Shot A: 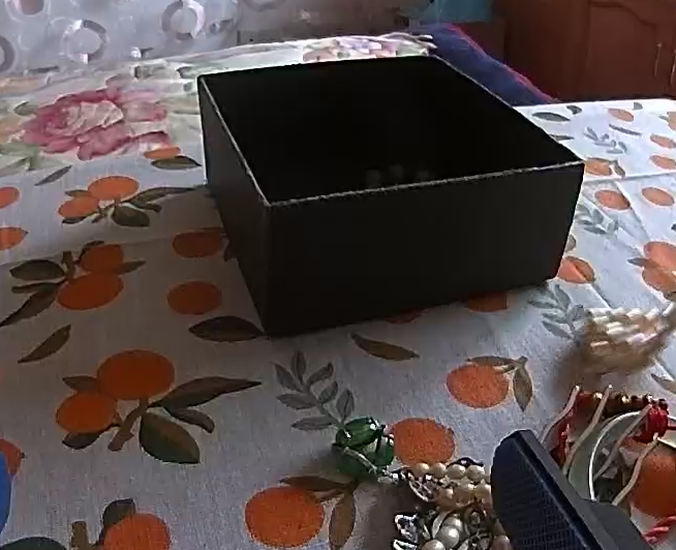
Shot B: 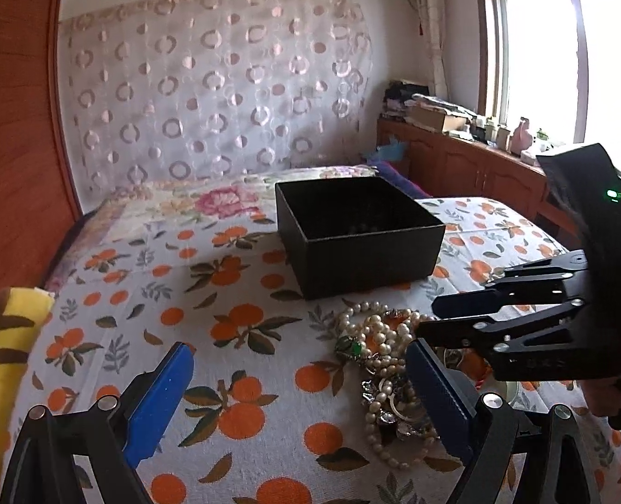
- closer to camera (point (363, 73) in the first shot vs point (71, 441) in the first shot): point (71, 441) in the first shot
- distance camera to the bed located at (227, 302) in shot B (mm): 223
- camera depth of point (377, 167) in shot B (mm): 1441
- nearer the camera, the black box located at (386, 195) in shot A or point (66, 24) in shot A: black box located at (386, 195) in shot A
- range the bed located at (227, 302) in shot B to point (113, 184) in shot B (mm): 2096
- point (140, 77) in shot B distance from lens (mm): 1404
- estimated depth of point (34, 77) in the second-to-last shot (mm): 1220
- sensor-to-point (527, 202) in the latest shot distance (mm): 1068
